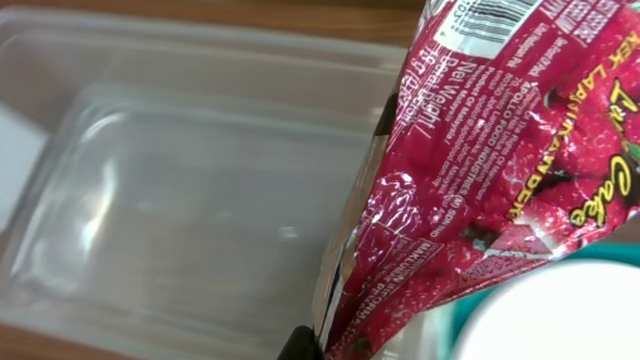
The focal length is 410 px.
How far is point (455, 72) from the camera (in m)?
0.08
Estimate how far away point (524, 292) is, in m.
0.26
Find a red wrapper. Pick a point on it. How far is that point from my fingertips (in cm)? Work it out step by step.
Where the fingertips would meet: pixel (315, 347), depth ≈ 9.5 cm
Red wrapper: pixel (551, 108), depth ≈ 8.0 cm
Forward = object depth - fingertip depth = 8.0 - 9.5 = -1.5 cm
Right of the fingertips ≈ 4.7 cm
Down from the fingertips ≈ -5.2 cm
Distance = sqrt(forward^2 + right^2 + down^2) = sqrt((-1.5)^2 + 4.7^2 + (-5.2)^2) = 7.2 cm
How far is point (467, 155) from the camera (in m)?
0.08
